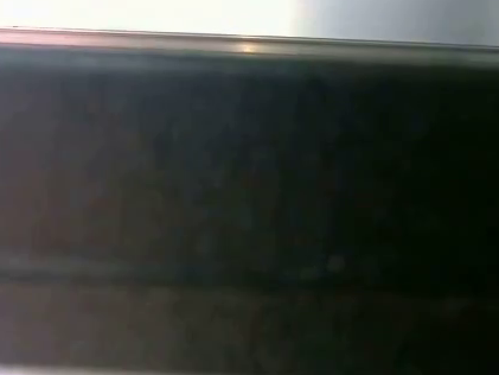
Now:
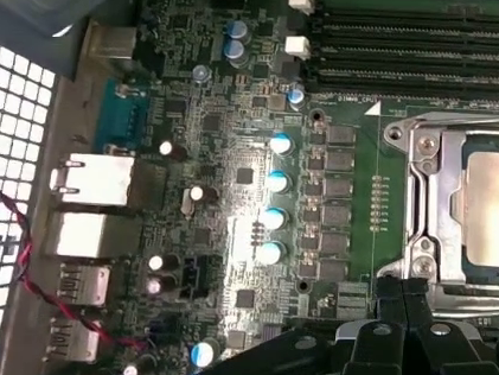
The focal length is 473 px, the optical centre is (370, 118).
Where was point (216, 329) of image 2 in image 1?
out of view
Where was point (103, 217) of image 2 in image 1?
out of view
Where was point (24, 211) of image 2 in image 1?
out of view
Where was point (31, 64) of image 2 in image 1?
out of view
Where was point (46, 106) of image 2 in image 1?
out of view
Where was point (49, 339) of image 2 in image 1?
out of view
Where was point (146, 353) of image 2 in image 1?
out of view
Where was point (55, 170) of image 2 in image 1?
out of view
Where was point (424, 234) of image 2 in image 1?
out of view
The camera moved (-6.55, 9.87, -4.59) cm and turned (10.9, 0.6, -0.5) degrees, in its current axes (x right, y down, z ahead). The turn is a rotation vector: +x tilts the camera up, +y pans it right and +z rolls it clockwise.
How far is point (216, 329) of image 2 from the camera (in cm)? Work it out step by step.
Match in image 1: out of view, so can't triangulate
Depth by eye ≈ 17.2 cm
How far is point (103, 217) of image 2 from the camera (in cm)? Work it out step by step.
Match in image 1: out of view, so can't triangulate
Depth by eye ≈ 15.5 cm
